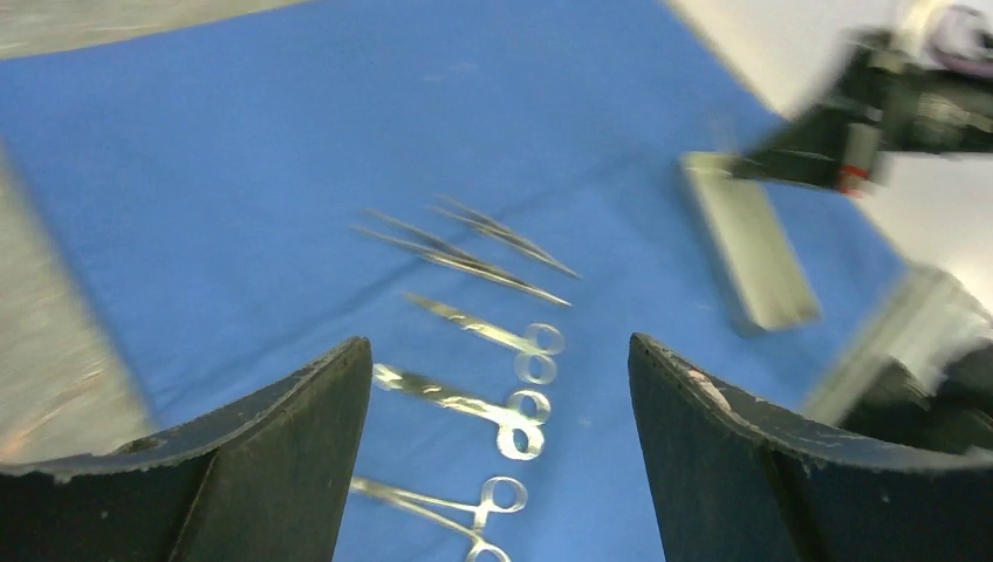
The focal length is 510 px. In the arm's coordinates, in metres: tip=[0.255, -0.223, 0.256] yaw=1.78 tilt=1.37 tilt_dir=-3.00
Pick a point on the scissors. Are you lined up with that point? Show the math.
Scissors: at (408, 500)
Spot straight below the gripper: (401, 461)
Gap right in the image ≈ 0.007 m
Gap up in the image ≈ -0.025 m
Image right, in the arm's axes = (cos(yaw), sin(yaw)) = (cos(1.78), sin(1.78)) = (-0.208, 0.978)
Image up, in the arm's axes = (-sin(yaw), cos(yaw)) = (-0.978, -0.208)
Move = gap right · image right + gap up · image up = 0.007 · (-0.208, 0.978) + (-0.025) · (-0.978, -0.208) = (0.023, 0.012) m
Goal = tip + move = (0.255, -0.223) + (0.023, 0.012) = (0.278, -0.211) m
Length of the move = √(0.023² + 0.012²) = 0.026 m
Lined up (within 0.02 m)? 0.026 ≥ 0.02, so no
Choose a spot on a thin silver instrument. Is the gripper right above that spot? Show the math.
Thin silver instrument: at (395, 379)
Spot straight below the gripper: (401, 461)
Gap right in the image ≈ -0.009 m
Gap up in the image ≈ 0.056 m
Image right, in the arm's axes = (cos(yaw), sin(yaw)) = (cos(1.78), sin(1.78)) = (-0.208, 0.978)
Image up, in the arm's axes = (-sin(yaw), cos(yaw)) = (-0.978, -0.208)
Move = gap right · image right + gap up · image up = -0.009 · (-0.208, 0.978) + 0.056 · (-0.978, -0.208) = (-0.053, -0.020) m
Goal = tip + move = (0.255, -0.223) + (-0.053, -0.020) = (0.202, -0.243) m
Length of the move = √((-0.053)² + (-0.020)²) = 0.057 m
Lined up (within 0.02 m)? 0.057 ≥ 0.02, so no
